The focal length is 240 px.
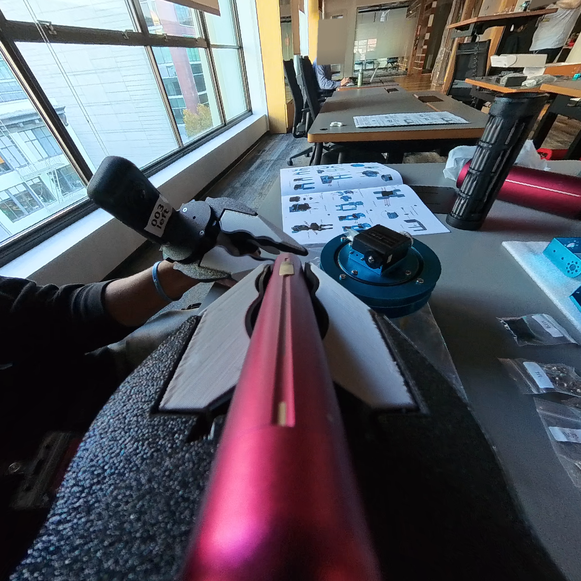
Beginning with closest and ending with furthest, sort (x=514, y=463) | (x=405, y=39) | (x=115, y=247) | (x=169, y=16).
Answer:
(x=514, y=463), (x=115, y=247), (x=169, y=16), (x=405, y=39)

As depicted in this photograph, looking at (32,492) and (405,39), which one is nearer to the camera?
(32,492)

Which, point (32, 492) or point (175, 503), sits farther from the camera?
point (32, 492)

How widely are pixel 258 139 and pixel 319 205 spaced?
440.0cm

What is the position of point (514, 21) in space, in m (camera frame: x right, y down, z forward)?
(2.455, -2.946, 2.671)

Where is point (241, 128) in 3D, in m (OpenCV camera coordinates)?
(-0.688, -2.278, 3.432)

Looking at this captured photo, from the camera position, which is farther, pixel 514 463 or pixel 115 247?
pixel 115 247

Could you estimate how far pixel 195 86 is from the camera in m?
2.778

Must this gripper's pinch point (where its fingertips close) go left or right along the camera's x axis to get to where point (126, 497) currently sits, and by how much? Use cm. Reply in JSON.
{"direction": "left", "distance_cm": 2.9}

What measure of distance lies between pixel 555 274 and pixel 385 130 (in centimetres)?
89.4

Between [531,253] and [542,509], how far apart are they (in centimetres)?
33.0

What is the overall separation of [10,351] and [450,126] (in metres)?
1.368

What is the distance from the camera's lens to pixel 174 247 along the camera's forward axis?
0.849ft

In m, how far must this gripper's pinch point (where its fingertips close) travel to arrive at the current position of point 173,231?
0.177

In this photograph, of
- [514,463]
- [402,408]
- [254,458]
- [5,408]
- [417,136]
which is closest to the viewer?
[254,458]

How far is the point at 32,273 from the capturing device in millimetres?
1180

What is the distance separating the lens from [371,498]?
1.74 inches

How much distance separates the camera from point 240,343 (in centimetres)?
8.1

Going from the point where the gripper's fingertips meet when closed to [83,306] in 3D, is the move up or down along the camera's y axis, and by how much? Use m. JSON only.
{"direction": "down", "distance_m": 0.039}

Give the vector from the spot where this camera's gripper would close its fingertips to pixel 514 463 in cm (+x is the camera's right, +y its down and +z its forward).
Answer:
(16.9, 14.5, 3.1)

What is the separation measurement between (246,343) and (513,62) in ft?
11.109

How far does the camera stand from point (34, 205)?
1.454 m

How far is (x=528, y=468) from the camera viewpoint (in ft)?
0.592

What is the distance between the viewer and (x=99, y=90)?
1733 mm

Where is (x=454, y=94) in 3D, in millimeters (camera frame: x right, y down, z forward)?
(2255, -2695, 3348)

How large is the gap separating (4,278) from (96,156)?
198.5cm

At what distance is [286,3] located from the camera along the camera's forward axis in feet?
13.081
